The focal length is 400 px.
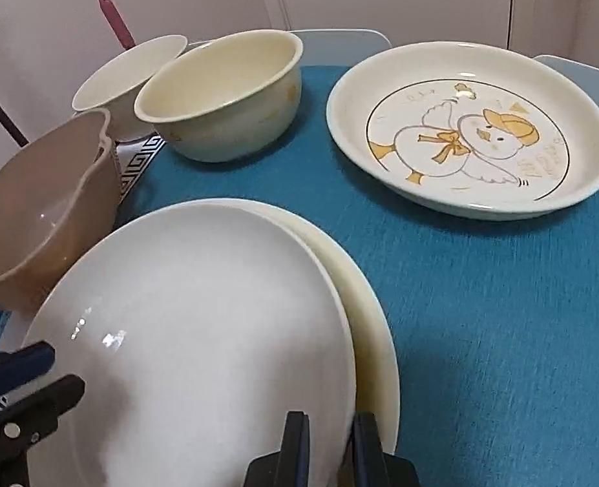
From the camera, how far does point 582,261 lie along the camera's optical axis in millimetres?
150

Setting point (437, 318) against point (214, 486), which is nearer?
point (214, 486)

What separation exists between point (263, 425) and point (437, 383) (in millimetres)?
68

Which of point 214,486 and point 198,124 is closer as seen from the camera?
point 214,486

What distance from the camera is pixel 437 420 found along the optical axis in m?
0.131

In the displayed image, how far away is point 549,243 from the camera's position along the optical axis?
160 mm

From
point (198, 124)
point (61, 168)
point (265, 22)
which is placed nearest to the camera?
point (198, 124)

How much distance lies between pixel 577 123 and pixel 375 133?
0.392ft

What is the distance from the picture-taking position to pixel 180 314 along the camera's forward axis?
17.1 centimetres

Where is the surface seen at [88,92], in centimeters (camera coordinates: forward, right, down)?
(28.0, -17.2, -13.1)

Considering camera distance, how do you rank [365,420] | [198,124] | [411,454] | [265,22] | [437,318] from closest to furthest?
[365,420]
[411,454]
[437,318]
[198,124]
[265,22]

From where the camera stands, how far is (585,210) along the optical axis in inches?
6.46

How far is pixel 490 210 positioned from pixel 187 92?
0.650 feet

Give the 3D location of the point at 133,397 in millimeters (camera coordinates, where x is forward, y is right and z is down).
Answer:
(160, -76, 66)

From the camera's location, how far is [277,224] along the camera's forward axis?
147mm

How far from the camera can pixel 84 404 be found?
16.4 cm

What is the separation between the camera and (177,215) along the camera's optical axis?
171 mm

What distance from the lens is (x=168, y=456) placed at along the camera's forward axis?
14.1 cm

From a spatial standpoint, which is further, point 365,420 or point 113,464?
point 113,464

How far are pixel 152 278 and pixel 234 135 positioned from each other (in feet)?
0.280

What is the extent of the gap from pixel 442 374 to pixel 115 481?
14.8 cm

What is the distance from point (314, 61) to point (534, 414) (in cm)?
26.5

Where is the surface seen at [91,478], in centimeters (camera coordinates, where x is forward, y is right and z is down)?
(14.1, -9.8, 10.1)
